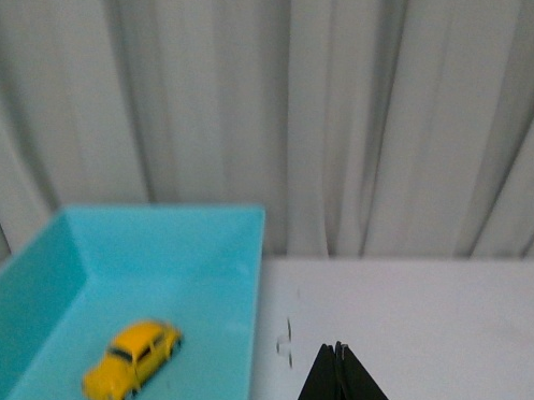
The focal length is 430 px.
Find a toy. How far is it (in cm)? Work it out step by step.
Position in the image: (145, 344)
Opposite edges: (111, 344), (148, 378)
Span in pixels = √((148 − 111)² + (378 − 344)²) = 50 px
True span ≈ 4.7 cm
Depth = focal length × true span ÷ span in pixels = 430 × 4.7 ÷ 50 = 40.4 cm
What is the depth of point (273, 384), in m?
0.42
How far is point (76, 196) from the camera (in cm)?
55.0
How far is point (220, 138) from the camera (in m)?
0.50
